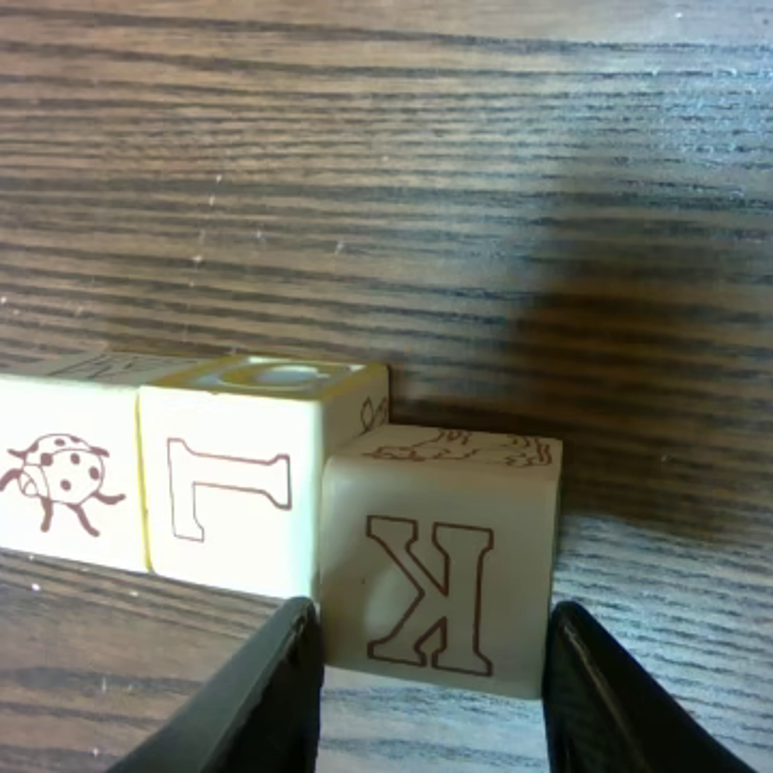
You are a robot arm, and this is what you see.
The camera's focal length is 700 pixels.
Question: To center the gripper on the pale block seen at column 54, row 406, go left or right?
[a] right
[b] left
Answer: b

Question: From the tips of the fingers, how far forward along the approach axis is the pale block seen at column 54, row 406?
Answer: 0.9 in

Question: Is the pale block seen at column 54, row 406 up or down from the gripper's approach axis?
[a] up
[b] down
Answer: a

